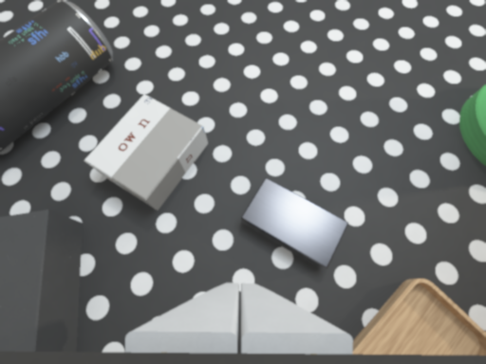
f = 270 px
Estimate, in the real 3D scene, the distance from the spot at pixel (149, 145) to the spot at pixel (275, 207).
0.097 m.
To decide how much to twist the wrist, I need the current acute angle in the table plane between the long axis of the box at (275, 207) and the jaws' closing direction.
31 deg.
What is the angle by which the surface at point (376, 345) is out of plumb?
90 deg.
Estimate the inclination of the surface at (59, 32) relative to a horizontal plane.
32 deg.
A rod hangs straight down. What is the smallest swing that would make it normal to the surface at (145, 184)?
0 deg.
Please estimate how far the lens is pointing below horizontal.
69 deg.
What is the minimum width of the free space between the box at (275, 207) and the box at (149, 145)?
0.056 m.
